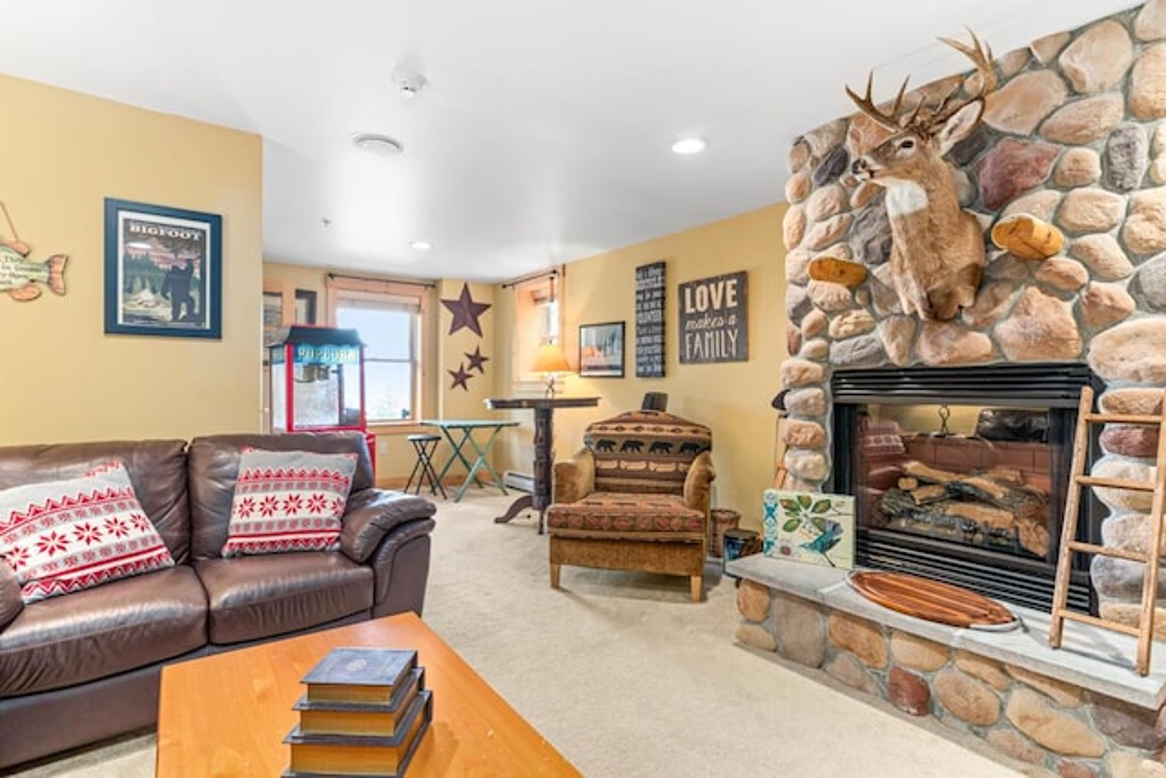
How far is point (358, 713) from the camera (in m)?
1.03
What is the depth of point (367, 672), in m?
1.07
